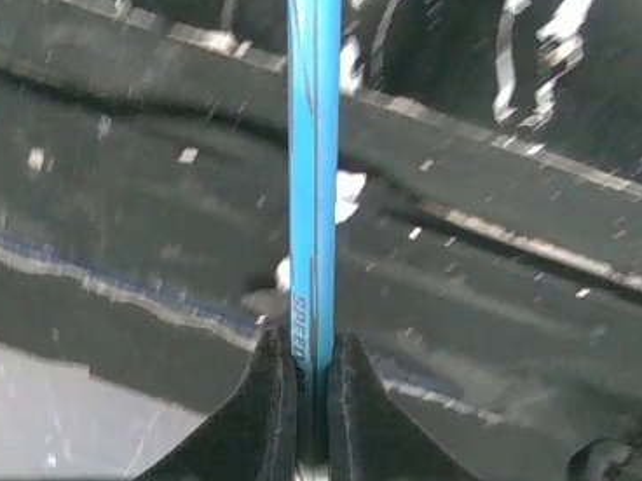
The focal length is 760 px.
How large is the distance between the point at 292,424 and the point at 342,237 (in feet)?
0.46

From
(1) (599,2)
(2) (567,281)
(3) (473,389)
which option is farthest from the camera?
(3) (473,389)

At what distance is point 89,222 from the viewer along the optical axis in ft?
0.83

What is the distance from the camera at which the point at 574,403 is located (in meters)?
0.25

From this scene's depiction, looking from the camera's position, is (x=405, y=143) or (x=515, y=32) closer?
(x=515, y=32)

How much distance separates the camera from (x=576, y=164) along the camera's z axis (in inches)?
7.86

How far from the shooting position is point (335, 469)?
0.08 meters

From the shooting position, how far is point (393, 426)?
95mm

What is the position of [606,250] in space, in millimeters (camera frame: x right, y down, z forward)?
(82, 3, 215)

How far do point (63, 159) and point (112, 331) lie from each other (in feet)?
0.24

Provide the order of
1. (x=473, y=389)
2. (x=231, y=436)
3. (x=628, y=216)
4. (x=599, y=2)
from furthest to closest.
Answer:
(x=473, y=389) > (x=628, y=216) > (x=599, y=2) > (x=231, y=436)

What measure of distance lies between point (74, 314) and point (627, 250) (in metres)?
0.19

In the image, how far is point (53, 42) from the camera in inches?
8.48

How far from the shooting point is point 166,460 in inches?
3.30

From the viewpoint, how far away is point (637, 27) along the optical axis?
0.17 m

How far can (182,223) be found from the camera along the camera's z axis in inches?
9.65

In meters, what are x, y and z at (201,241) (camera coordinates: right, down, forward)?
(-0.039, 0.000, 0.248)

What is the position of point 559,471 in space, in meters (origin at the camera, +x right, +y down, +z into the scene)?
(0.088, 0.085, 0.275)

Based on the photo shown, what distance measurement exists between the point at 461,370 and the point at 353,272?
53 millimetres

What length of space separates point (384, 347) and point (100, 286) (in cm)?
10.2

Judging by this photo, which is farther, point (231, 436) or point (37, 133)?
point (37, 133)
